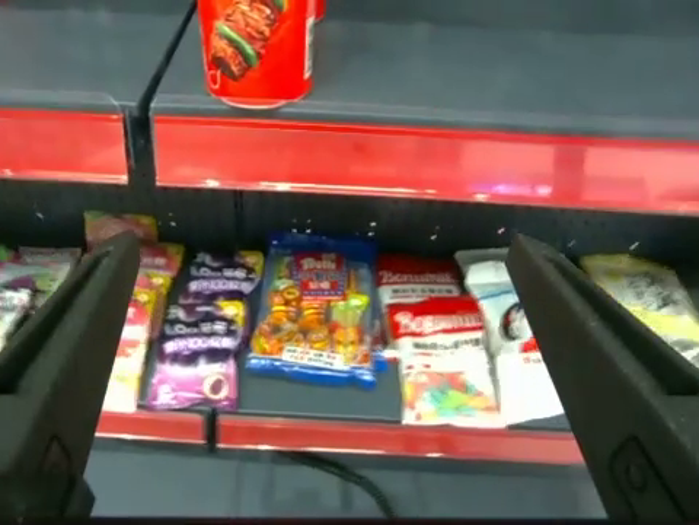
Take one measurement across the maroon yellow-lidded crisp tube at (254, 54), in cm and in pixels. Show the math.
Real size ≈ 5.8 cm
Edges: (204, 54), (310, 54)
Apparent size = 310 − 204 = 106 px
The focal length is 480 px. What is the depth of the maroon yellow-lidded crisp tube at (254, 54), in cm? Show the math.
Distance from the camera = focal length × real size / apparent size = 480 × 5.8 / 106 = 26.3 cm
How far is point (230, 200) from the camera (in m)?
0.701
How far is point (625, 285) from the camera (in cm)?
70.8
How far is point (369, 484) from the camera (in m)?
0.902
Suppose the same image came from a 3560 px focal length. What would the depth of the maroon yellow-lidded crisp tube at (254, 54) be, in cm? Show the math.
Distance from the camera = focal length × real size / apparent size = 3560 × 5.8 / 106 = 194.8 cm
